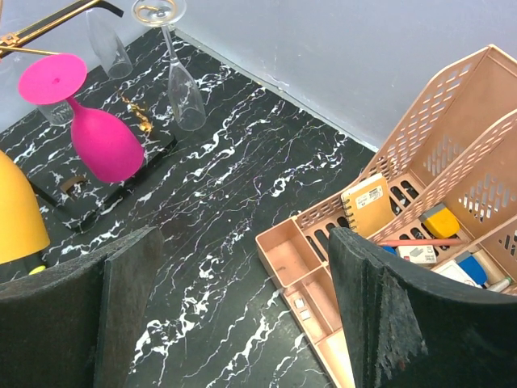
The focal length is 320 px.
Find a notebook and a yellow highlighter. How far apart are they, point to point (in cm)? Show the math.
Notebook: at (367, 205), depth ≈ 49.8 cm
Yellow highlighter: at (439, 220), depth ≈ 52.0 cm
Offset across the image ≈ 12.9 cm
Depth offset = 52.0 - 49.8 = 2.2 cm
Total distance = sqrt(offset across the image^2 + depth offset^2) = sqrt(12.9^2 + 2.2^2) = 13.1 cm
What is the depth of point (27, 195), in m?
0.27
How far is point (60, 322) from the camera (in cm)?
7.3
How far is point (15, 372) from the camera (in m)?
0.06
